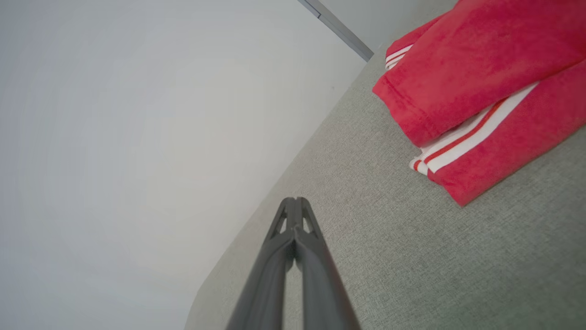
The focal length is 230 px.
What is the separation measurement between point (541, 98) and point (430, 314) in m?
0.152

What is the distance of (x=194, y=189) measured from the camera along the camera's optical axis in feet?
2.092

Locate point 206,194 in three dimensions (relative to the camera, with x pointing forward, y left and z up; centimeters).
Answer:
(64.8, 24.3, -8.6)

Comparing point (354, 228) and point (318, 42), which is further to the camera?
point (318, 42)

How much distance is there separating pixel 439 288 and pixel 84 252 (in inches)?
37.12

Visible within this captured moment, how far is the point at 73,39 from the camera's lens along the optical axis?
18.45 inches

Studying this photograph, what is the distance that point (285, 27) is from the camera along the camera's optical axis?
0.562 meters

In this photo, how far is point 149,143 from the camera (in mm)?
582

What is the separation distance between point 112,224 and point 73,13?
1.738 ft

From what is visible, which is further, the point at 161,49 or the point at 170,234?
the point at 170,234

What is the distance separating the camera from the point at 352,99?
37.2cm

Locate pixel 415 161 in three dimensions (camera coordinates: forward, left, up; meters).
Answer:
(0.191, -0.106, 0.003)

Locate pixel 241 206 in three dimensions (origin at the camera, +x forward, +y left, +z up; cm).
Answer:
(66.8, 14.8, -12.5)

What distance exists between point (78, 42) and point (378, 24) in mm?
707

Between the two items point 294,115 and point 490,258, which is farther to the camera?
point 294,115

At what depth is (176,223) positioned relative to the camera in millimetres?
644

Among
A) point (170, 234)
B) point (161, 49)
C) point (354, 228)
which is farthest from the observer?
point (170, 234)

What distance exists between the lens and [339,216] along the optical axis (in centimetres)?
24.7

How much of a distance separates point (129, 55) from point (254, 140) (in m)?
0.351

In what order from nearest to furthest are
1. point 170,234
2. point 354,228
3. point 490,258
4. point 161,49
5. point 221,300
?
point 490,258, point 354,228, point 221,300, point 161,49, point 170,234

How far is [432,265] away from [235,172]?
566 millimetres

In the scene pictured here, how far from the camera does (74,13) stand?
0.455 metres

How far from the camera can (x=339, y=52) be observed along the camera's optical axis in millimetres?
600
